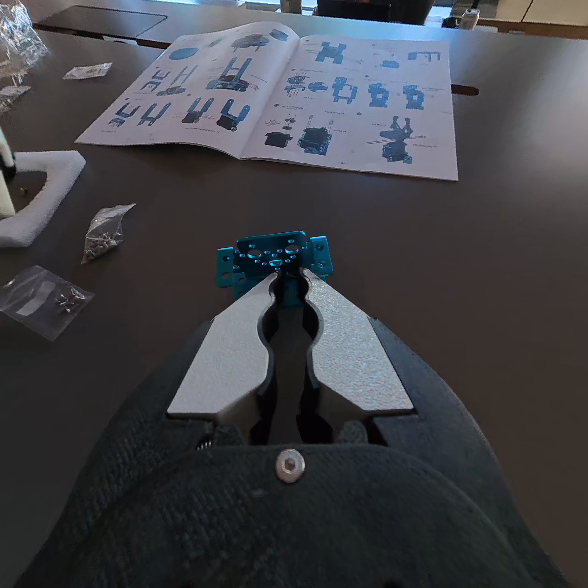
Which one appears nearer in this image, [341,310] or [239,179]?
[341,310]

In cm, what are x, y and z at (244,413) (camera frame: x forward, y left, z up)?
(6.8, 1.4, -3.3)

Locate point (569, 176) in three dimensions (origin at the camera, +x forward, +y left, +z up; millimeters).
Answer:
(216, -241, 102)

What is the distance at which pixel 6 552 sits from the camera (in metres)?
0.124

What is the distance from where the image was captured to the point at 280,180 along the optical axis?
0.236 meters

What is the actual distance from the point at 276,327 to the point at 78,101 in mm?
447

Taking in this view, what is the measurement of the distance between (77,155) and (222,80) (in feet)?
0.614

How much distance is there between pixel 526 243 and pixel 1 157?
11.38 inches

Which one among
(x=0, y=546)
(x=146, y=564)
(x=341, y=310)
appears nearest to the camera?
(x=146, y=564)

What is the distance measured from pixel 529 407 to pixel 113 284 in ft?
0.949

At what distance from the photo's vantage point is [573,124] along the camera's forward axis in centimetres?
24.7

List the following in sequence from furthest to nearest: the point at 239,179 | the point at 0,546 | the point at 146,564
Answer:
the point at 239,179 > the point at 0,546 > the point at 146,564

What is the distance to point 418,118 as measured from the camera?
0.267 m

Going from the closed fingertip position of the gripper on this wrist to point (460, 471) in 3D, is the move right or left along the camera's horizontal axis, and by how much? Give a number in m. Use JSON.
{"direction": "right", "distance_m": 0.037}

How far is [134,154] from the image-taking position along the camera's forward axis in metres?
0.269

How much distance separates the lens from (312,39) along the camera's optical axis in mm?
365

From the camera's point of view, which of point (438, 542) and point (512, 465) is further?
point (512, 465)

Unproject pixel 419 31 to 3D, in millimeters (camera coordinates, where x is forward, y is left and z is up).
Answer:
(365, -185, 389)

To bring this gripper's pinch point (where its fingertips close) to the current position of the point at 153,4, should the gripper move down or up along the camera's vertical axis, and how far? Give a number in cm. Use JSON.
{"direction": "up", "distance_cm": 56.2}

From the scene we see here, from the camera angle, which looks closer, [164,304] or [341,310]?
[341,310]

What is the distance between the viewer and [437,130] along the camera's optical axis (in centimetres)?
25.6

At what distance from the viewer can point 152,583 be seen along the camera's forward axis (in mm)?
37

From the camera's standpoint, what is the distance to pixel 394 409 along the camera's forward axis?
0.212 feet

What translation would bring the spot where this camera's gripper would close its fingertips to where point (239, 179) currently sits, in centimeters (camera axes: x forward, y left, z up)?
(8.8, 5.1, 9.9)

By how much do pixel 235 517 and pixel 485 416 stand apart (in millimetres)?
154

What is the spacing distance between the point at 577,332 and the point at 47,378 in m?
0.343

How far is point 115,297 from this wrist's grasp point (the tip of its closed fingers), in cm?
14.0
